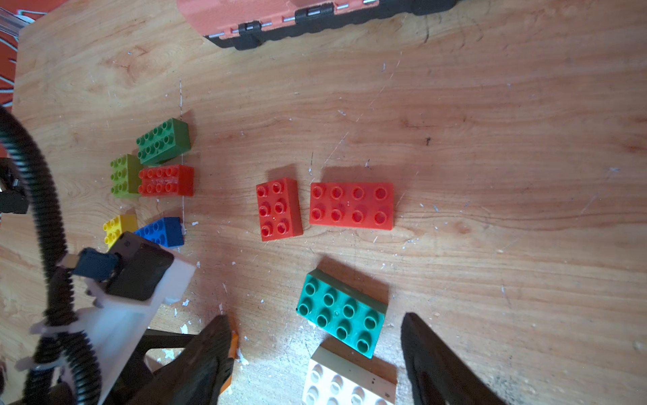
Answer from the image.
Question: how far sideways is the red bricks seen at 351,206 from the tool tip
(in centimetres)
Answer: 2.4 cm to the right

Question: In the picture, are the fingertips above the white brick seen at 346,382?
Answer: Yes

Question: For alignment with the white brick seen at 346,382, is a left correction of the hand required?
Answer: No

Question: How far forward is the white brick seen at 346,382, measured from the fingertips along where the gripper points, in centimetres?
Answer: 2.9 cm

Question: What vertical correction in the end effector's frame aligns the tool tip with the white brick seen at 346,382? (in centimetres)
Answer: 9.7 cm down

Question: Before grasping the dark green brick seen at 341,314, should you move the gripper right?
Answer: Yes

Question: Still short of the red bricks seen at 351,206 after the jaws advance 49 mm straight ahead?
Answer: Yes

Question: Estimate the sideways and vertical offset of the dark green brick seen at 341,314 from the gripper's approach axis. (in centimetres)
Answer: 1.7 cm to the right and 5.9 cm down

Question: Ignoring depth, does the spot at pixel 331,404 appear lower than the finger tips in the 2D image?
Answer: Yes

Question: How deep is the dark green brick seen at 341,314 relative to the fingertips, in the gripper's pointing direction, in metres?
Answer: 0.053 m

